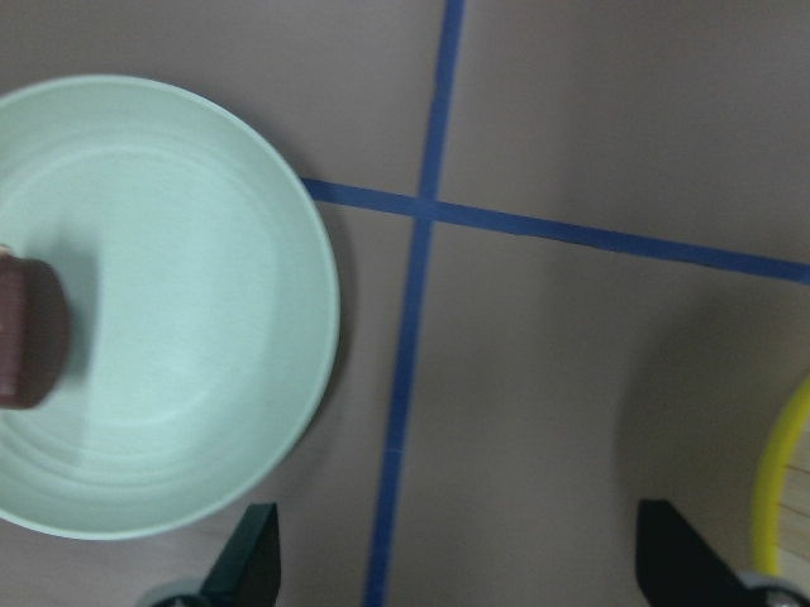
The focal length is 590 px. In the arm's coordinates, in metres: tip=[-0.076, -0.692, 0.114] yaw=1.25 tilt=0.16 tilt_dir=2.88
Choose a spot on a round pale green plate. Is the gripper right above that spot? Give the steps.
Round pale green plate: pixel (181, 234)
Spot straight below the gripper: (437, 442)
Error right in the image ≈ -0.119 m
Error up in the image ≈ 0.098 m
Image right, in the arm's axes = (cos(yaw), sin(yaw)) = (cos(1.25), sin(1.25)) = (0.315, 0.949)
Image up, in the arm's axes = (-sin(yaw), cos(yaw)) = (-0.949, 0.315)
Move = error right · image right + error up · image up = -0.119 · (0.315, 0.949) + 0.098 · (-0.949, 0.315) = (-0.130, -0.082) m
New position = tip + move = (-0.076, -0.692) + (-0.130, -0.082) = (-0.206, -0.774) m
Distance to move = √((-0.130)² + (-0.082)²) = 0.154 m
Lined up (within 0.02 m)? 0.154 ≥ 0.02, so no
